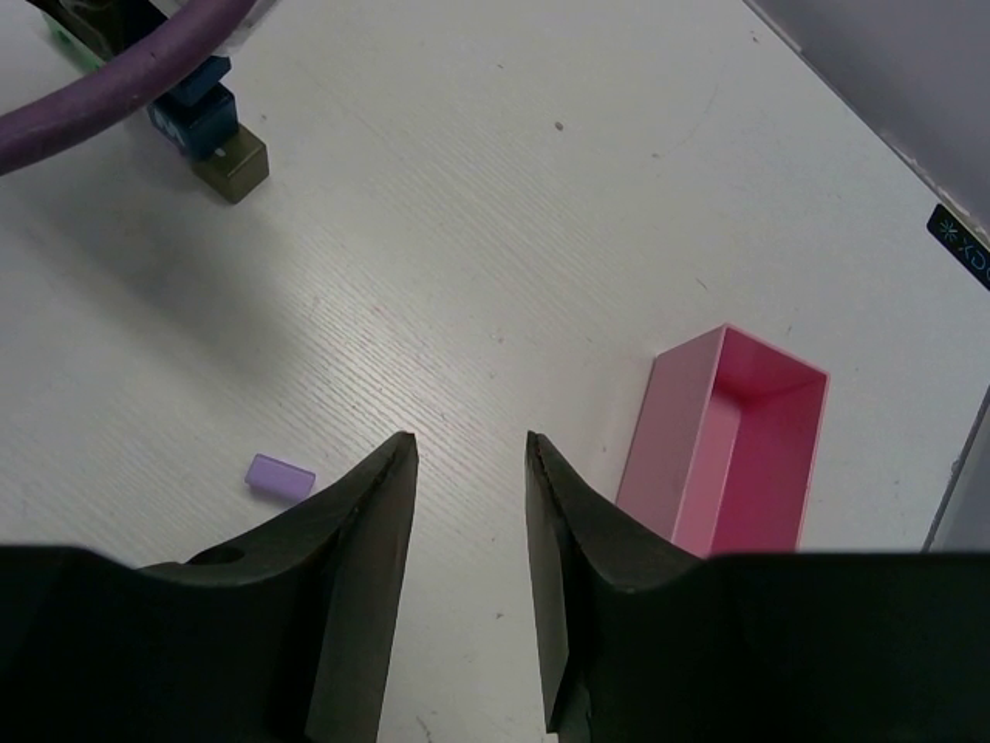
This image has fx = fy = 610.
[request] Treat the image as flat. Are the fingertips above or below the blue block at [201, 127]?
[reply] below
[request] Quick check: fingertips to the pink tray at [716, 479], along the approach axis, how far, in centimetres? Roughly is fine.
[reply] 11 centimeters
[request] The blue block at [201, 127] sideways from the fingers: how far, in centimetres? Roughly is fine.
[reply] 13 centimeters to the left
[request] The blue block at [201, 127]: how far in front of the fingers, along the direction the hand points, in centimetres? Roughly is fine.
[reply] 19 centimeters
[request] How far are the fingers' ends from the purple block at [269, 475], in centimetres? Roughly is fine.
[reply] 17 centimeters
